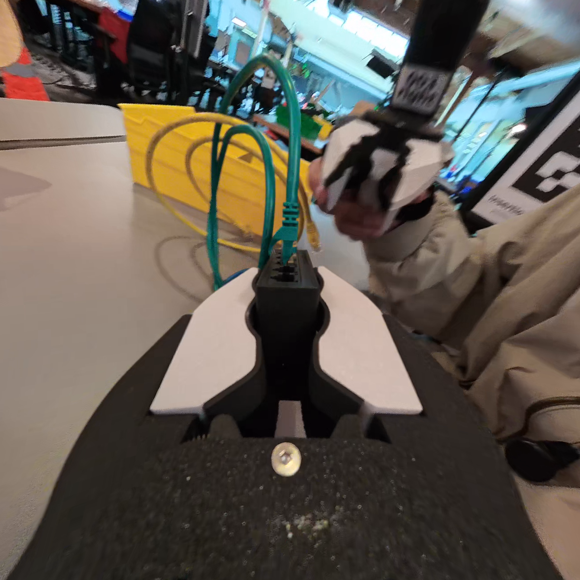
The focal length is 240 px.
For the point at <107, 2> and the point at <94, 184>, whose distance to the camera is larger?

point at <107, 2>

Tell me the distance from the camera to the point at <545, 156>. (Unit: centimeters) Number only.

45.2

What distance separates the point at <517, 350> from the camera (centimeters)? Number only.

28.6

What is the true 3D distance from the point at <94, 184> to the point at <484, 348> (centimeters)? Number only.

58.5

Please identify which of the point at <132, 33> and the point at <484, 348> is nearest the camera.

point at <484, 348>

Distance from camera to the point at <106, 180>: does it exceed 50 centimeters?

No

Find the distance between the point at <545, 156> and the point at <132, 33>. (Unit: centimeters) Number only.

294.2

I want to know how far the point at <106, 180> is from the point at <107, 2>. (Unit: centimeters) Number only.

306.1

